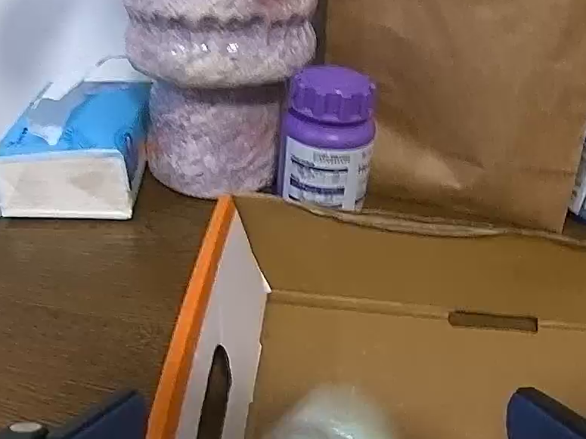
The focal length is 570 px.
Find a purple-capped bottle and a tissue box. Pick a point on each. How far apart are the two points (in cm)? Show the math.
Purple-capped bottle: pixel (330, 106), depth ≈ 33.9 cm
Tissue box: pixel (73, 157), depth ≈ 33.7 cm
Gap in the image plane ≈ 16.9 cm
Depth gap = 33.9 − 33.7 = 0.2 cm
Straight-line distance = √(gap in the image plane² + depth gap²) = √(16.9² + 0.2²) = 16.9 cm
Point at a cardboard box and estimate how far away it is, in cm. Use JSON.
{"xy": [435, 317], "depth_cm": 32.6}
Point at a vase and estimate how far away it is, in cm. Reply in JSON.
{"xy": [220, 0], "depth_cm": 29.8}
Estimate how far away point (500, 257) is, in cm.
30.3
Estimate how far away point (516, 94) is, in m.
0.36
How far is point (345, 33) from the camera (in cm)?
37.7
